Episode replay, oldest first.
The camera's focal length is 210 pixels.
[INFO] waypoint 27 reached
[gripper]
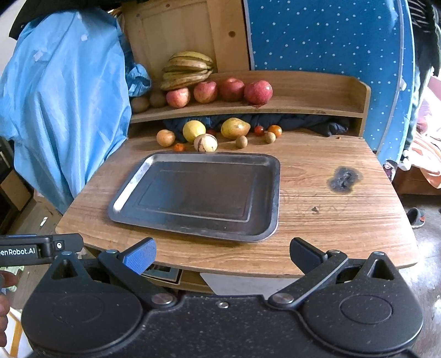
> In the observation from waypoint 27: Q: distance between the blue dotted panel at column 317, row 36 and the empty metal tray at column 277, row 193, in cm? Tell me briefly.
Around 43.0 centimeters, point to point.
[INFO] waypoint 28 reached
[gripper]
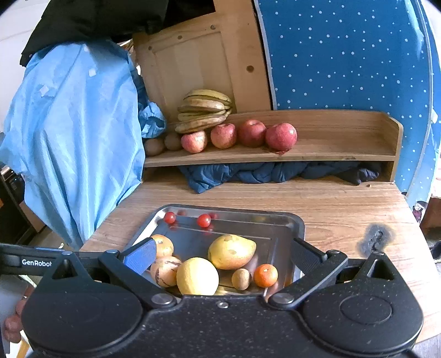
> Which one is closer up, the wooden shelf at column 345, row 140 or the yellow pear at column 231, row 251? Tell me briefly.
The yellow pear is closest.
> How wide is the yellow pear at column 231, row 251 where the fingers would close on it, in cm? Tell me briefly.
Something like 6.0 centimeters.
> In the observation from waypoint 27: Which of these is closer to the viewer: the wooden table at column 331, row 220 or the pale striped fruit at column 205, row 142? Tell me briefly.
The wooden table, it seems.
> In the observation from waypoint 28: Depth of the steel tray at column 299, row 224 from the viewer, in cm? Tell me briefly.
Roughly 32.1 centimeters from the viewpoint.
